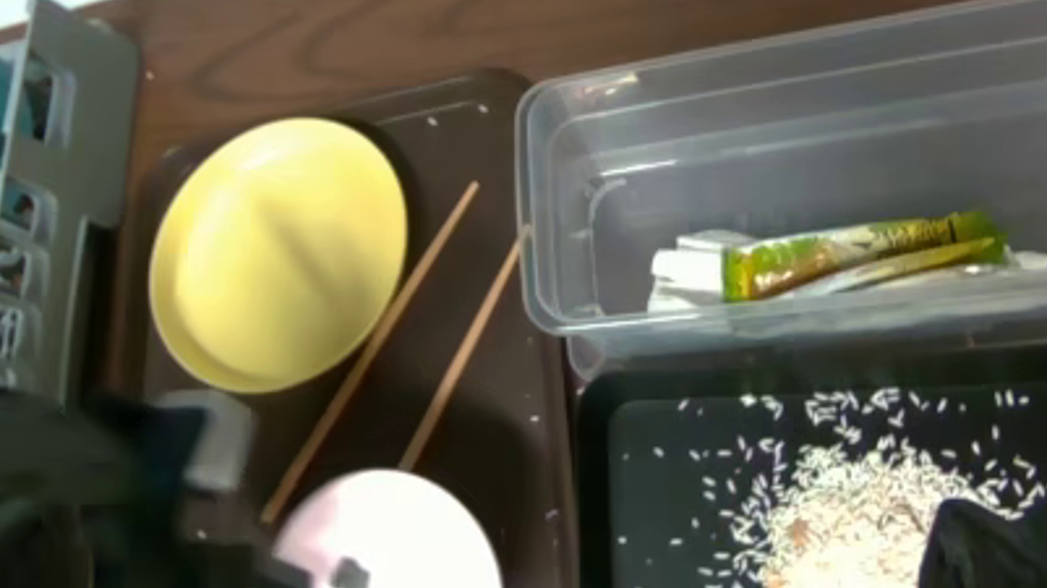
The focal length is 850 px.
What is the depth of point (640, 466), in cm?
44.9
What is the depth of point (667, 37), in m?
0.53
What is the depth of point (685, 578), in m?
0.42
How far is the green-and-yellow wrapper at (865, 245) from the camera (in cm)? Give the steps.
Actual size ≈ 12.7 cm
Endpoints: (725, 278), (987, 218)
Size in pixels = sqrt((987 - 725)^2 + (278 - 218)^2) = 269 px
Depth = focal length * actual size / size in pixels = 850 * 12.7 / 269 = 40.1 cm
